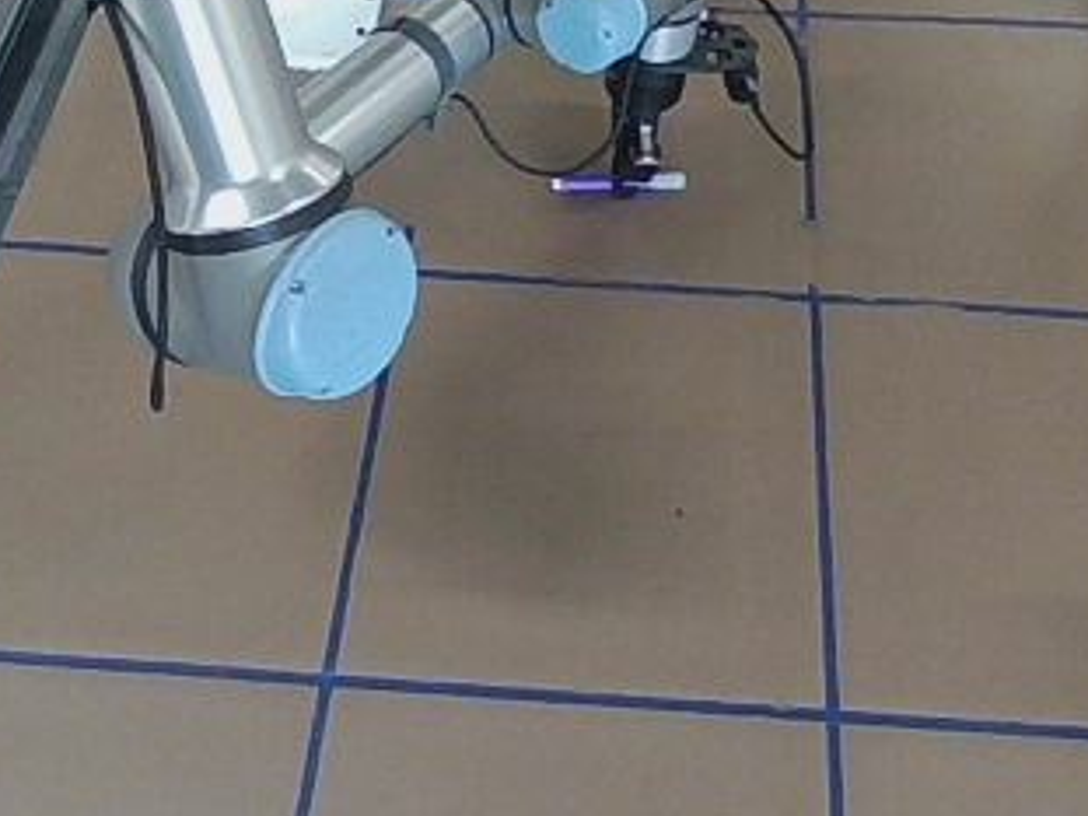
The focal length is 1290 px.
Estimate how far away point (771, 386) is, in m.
1.184
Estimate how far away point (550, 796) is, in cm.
97.5
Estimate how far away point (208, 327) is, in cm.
77.1
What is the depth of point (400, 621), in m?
1.052
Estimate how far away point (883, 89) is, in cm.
139.8
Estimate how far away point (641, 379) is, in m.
1.184
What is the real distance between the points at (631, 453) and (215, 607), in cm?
37.4
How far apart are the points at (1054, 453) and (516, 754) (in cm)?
54.0
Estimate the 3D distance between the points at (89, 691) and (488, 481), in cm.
35.9
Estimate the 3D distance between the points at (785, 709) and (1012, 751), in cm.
17.5
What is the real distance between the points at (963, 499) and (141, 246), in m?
0.710
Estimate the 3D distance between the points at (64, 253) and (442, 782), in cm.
65.1
